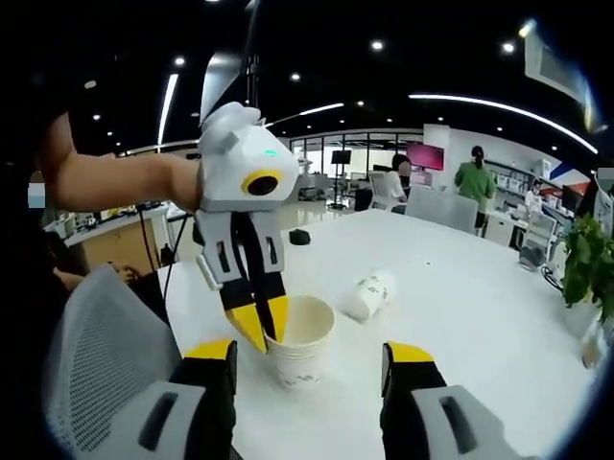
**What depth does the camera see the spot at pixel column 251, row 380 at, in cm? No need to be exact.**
21 cm

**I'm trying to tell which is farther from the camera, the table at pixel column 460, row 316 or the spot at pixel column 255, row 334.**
The table at pixel column 460, row 316

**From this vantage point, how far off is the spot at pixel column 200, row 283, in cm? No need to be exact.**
41 cm

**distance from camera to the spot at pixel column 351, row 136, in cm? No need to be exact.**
508 cm

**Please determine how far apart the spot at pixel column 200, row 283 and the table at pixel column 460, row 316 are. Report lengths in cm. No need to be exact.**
57 cm

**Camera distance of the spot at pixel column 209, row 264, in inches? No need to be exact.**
6 in

